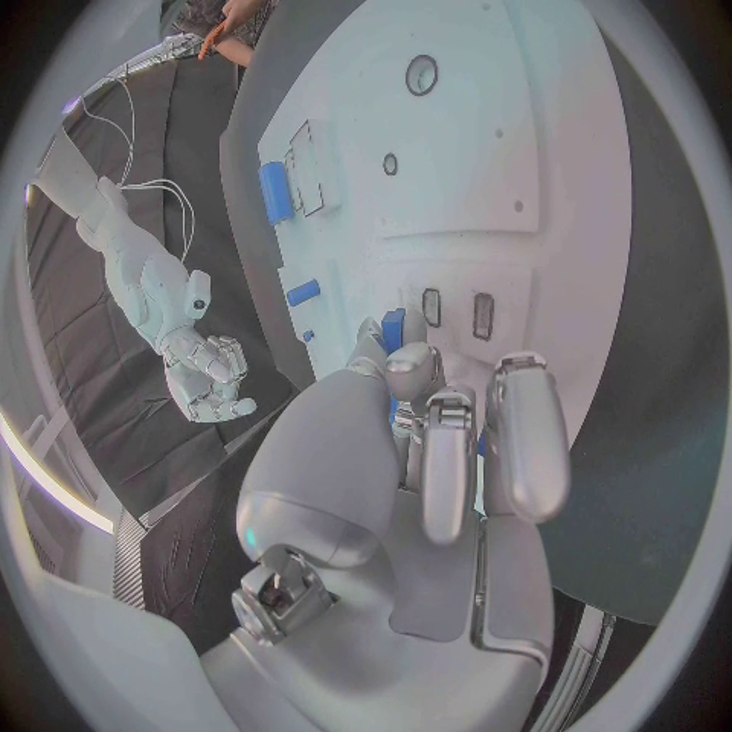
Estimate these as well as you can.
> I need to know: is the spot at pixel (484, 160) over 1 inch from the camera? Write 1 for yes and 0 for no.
1
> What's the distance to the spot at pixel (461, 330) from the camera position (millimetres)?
127 millimetres.
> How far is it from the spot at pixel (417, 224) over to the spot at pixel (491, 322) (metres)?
0.068 metres.
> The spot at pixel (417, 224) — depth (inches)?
4.7 inches.
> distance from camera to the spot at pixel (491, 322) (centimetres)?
10.9 centimetres.
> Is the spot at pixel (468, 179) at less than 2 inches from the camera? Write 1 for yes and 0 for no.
0
